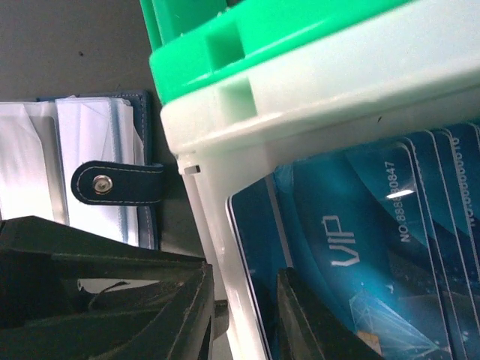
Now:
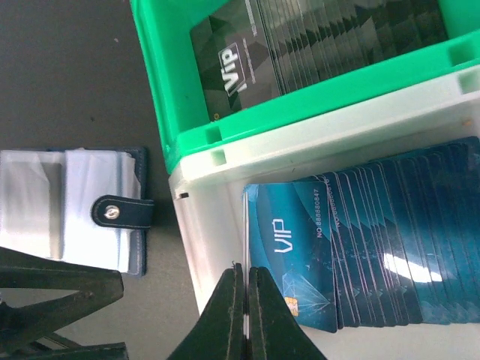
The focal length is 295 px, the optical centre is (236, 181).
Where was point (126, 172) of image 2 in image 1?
[124, 126]
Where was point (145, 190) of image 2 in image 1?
[151, 150]
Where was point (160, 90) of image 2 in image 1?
out of view
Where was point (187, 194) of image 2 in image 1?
[197, 168]
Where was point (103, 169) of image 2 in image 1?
[97, 122]
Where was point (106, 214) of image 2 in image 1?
[94, 188]
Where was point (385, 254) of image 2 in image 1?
out of view
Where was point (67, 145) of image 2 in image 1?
[60, 93]
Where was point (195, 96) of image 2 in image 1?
[210, 0]
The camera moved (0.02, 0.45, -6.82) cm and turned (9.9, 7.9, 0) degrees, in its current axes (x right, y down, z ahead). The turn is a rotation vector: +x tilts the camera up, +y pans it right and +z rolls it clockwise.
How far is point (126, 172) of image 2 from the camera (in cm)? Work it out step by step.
Match in image 1: (124, 126)
Lens distortion: small
Corrected for the turn = (124, 126) rotated by (-9.9, -7.9, 0) degrees = (77, 176)
Shift in x = 77 - 126 = -49 px
Pixels from centre = 77 - 236 = -159 px
Depth = (focal length · move right - pixels from centre · move ahead) / shift = (295 · 0.02 - (-159) · (-6.82)) / (-49) = (5.9 - 1084.38) / (-49) = -1078.48 / (-49) = 22.0 cm
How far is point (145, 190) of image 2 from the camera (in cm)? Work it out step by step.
Match in image 1: (151, 150)
Lens distortion: small
Corrected for the turn = (151, 150) rotated by (-9.9, -7.9, 0) degrees = (105, 201)
Shift in x = 105 - 145 = -40 px
Pixels from centre = 105 - 236 = -131 px
Depth = (focal length · move right - pixels from centre · move ahead) / shift = (295 · 0.02 - (-131) · (-6.82)) / (-40) = (5.9 - 893.42) / (-40) = -887.52 / (-40) = 22.2 cm
